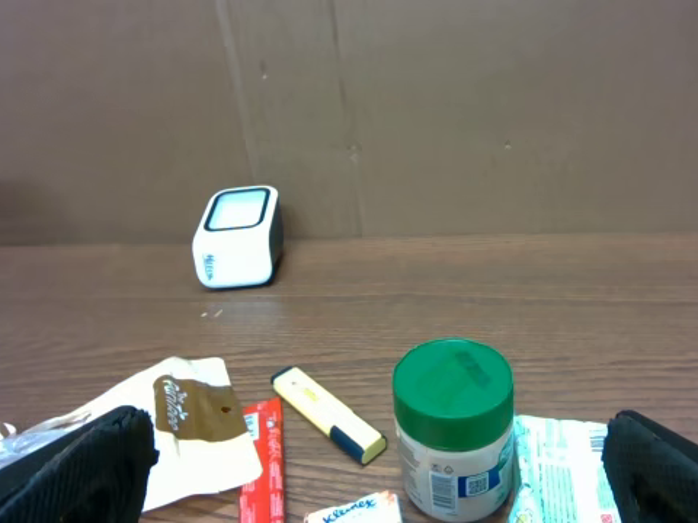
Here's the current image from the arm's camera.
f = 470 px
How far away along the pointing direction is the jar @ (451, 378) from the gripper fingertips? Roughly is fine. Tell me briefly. About 13 centimetres, forward only.
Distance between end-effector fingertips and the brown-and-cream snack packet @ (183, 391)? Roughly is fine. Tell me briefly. It's 30 centimetres.
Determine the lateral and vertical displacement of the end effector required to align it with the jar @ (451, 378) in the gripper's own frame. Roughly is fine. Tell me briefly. Move 4 centimetres right and 9 centimetres down.
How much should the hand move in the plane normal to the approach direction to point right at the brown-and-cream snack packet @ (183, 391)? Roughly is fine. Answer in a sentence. It's 15 centimetres left and 17 centimetres down in the gripper's frame.
